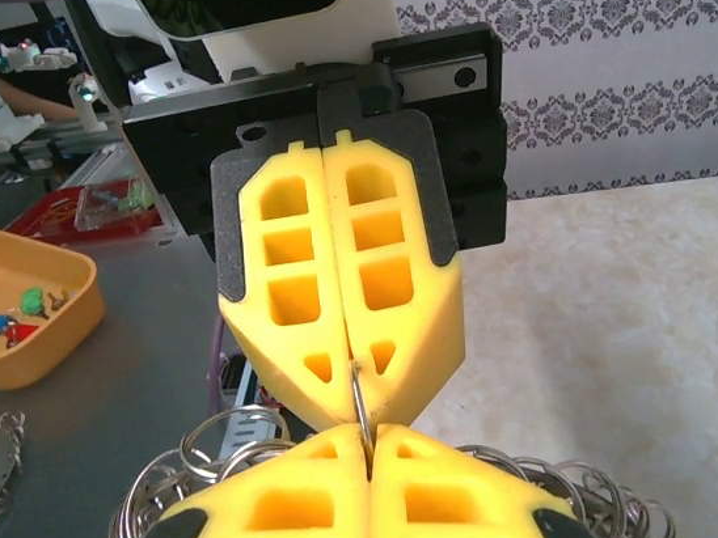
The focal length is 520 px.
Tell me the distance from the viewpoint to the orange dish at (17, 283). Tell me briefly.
Seen from the camera, the orange dish at (17, 283) lies at a depth of 668 millimetres.
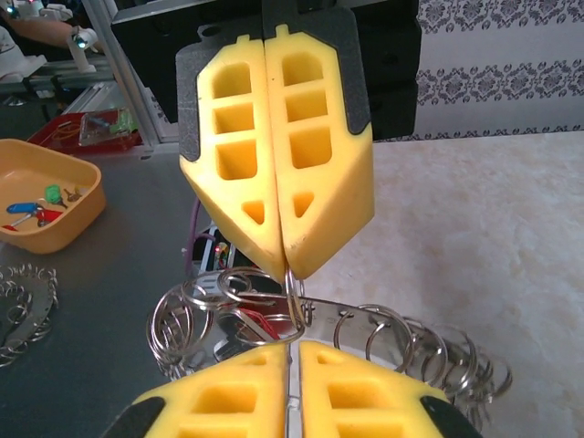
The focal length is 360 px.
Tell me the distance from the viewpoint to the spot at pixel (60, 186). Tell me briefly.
Seen from the camera, the spot at pixel (60, 186) lies at a depth of 638 millimetres.
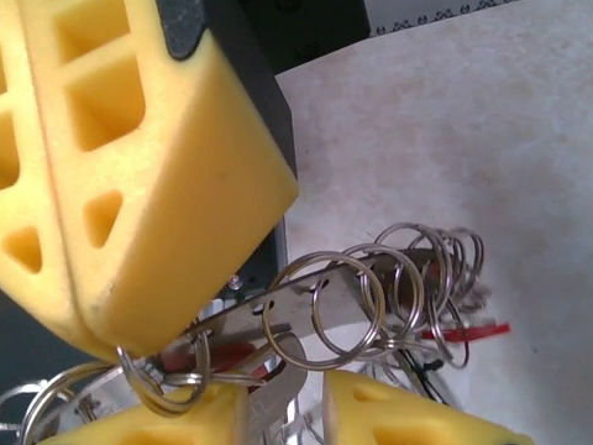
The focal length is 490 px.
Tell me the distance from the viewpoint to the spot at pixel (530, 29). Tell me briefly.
Seen from the camera, the spot at pixel (530, 29) lies at a depth of 565 millimetres.
